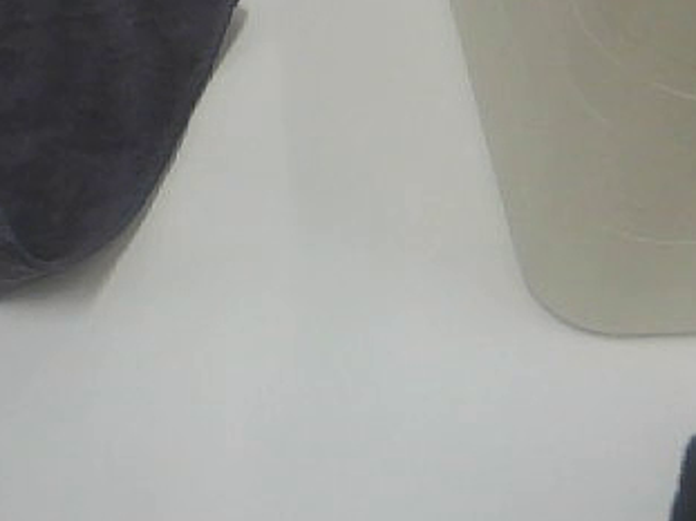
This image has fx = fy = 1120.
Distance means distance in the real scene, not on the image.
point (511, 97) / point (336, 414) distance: 140 mm
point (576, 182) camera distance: 375 mm
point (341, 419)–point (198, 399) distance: 51 mm
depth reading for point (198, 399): 400 mm
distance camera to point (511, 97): 437 mm
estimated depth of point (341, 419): 399 mm
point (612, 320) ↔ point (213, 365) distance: 145 mm
